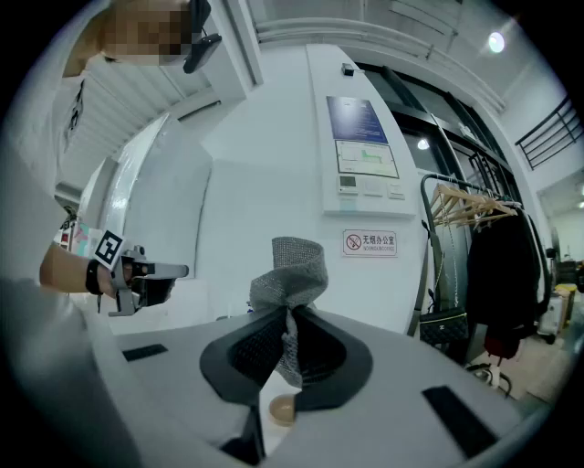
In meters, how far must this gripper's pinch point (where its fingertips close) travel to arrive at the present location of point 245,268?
0.503

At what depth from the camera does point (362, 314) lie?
488 millimetres

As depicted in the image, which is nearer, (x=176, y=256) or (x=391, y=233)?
(x=176, y=256)

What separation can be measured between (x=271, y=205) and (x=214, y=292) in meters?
0.474

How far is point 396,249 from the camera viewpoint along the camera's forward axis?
524 millimetres

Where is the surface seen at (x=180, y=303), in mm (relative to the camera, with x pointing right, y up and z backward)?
(-540, -329, -514)

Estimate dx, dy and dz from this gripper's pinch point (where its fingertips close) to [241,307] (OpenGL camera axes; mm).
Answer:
(-210, -254, -423)

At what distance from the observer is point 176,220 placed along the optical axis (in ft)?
1.549

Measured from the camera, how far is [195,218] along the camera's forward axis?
58.9cm

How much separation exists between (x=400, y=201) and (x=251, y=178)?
2.324 feet

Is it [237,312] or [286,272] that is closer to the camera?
[286,272]

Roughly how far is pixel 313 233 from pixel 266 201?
0.839 ft

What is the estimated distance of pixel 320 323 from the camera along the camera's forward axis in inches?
3.10

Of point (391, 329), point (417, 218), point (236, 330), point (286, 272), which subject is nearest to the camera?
point (236, 330)

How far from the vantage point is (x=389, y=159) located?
554 mm

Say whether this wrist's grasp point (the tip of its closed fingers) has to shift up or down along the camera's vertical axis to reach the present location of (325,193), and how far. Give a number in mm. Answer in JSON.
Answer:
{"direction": "up", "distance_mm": 229}

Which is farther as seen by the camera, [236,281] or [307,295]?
[236,281]

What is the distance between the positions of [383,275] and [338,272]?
205 mm

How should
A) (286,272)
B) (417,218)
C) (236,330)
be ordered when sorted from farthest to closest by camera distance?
(417,218), (286,272), (236,330)

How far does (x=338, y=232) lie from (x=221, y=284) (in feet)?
1.844

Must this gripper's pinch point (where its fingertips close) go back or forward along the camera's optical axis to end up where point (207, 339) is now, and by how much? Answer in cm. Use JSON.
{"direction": "back", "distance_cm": 5.4}

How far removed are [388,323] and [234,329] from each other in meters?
0.684

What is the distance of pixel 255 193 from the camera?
626 mm

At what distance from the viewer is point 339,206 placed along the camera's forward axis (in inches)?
21.09

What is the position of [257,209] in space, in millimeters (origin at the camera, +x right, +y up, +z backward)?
(-157, 117, -609)

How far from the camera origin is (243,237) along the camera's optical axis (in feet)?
1.934

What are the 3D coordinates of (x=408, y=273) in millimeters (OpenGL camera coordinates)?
(519, -171, -497)
